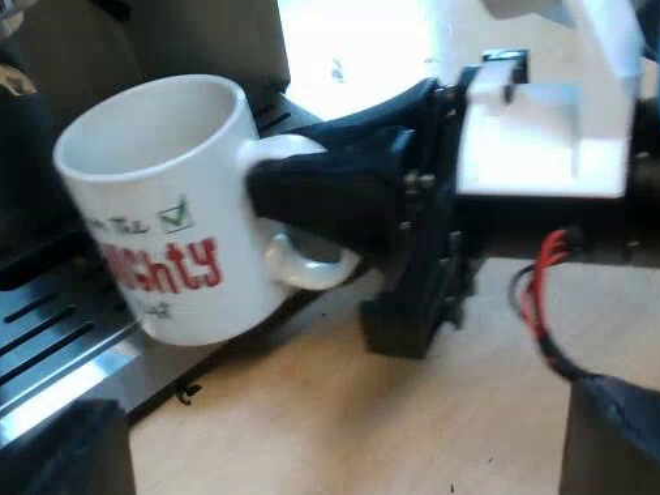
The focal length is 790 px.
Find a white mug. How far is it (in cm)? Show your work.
Location: (209, 284)
Edge pixels: (152, 83), (268, 315)
Size in the image = √((268 − 152)² + (315 − 83)²) = 259 px
True size ≈ 11.6 cm
Depth = focal length × true size / size in the image = 790 × 11.6 / 259 = 35.4 cm
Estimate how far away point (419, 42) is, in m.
0.681
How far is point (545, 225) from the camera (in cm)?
25.5
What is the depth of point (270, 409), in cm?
41.2
